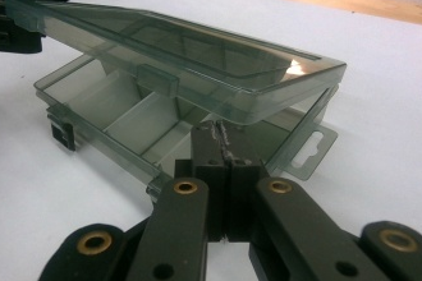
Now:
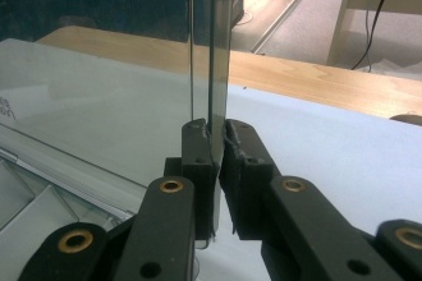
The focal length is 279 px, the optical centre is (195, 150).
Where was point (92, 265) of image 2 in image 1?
on the gripper
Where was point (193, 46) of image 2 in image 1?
out of view
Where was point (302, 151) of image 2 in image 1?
[405, 54]
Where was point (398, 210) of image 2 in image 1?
out of view
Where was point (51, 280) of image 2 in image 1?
on the gripper
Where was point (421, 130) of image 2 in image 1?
out of view
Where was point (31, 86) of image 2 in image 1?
out of view
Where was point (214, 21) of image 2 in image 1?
out of view
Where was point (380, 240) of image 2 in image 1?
on the gripper
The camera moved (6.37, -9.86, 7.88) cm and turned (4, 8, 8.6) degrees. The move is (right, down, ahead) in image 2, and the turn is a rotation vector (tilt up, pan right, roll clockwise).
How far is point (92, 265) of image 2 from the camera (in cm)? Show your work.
Match in image 1: it moves with the camera, so can't triangulate
Depth ~ 5.3 cm
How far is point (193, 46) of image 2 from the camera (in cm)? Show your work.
Match in image 1: out of view, so can't triangulate
Depth ~ 9.4 cm
